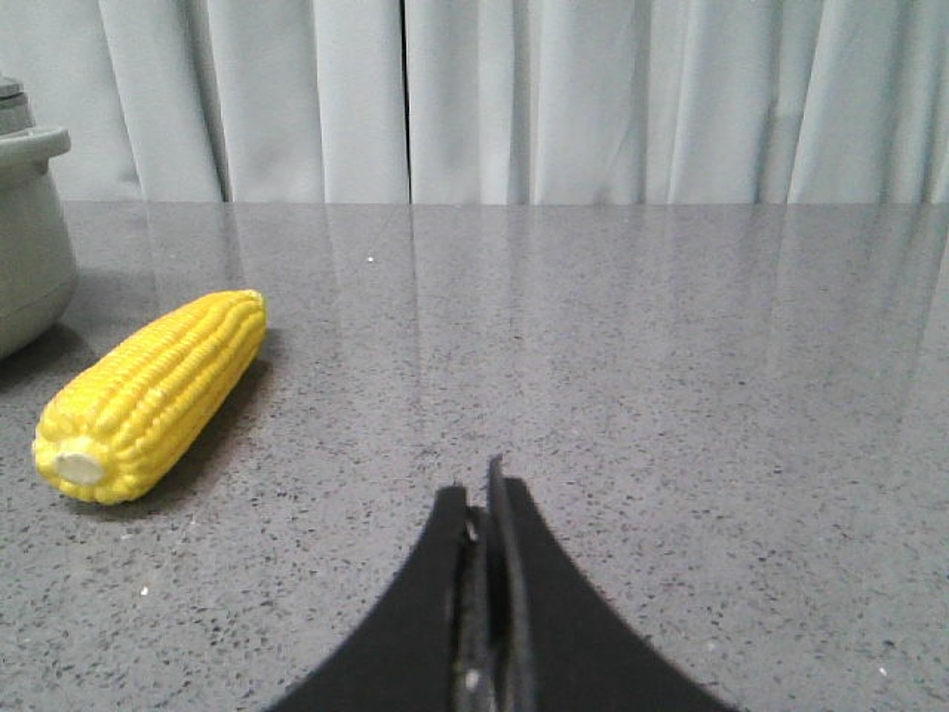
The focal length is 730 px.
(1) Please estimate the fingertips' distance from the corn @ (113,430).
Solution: 7.8 inches.
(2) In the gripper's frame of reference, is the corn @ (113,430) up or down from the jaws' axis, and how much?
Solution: Down 2.1 inches.
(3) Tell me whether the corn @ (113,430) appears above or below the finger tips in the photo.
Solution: Above.
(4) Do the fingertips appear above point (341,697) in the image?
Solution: Yes.
